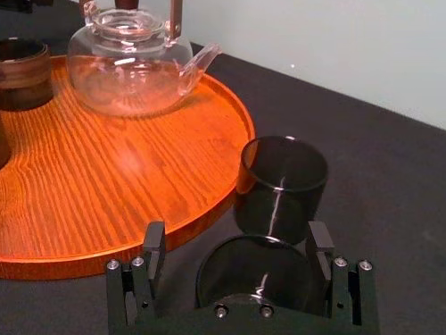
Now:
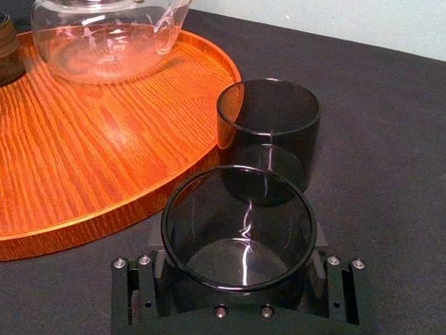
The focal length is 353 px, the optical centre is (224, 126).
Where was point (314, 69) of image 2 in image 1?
[315, 120]
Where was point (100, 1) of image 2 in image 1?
[133, 44]
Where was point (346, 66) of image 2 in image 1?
[344, 120]
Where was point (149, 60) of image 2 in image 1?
[171, 99]
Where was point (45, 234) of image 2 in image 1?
[89, 260]
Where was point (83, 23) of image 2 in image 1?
[116, 63]
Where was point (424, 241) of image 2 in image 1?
[405, 290]
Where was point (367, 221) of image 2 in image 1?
hidden
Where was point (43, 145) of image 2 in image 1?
[75, 172]
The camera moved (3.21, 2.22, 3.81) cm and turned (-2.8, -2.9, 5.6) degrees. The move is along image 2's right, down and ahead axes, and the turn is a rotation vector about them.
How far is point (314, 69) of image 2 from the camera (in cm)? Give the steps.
Same point in image 1: (315, 120)
Lens distortion: small
Corrected for the turn = (315, 120) rotated by (2.8, 2.9, -5.6) degrees = (333, 93)
Shift in y = 93 - 69 = 24 px
Pixels from centre = 93 - 126 = -33 px
Depth = (focal length · move down - pixels from centre · move ahead) / shift = (353 · 2.22 - (-33) · 3.81) / 24 = (783.66 - (-125.73)) / 24 = 909.39 / 24 = 37.9 cm
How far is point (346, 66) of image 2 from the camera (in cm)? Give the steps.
Same point in image 1: (344, 120)
Lens distortion: small
Corrected for the turn = (344, 120) rotated by (2.8, 2.9, -5.6) degrees = (363, 90)
Shift in y = 90 - 66 = 24 px
Pixels from centre = 90 - 126 = -36 px
Depth = (focal length · move down - pixels from centre · move ahead) / shift = (353 · 2.22 - (-36) · 3.81) / 24 = (783.66 - (-137.16)) / 24 = 920.82 / 24 = 38.4 cm
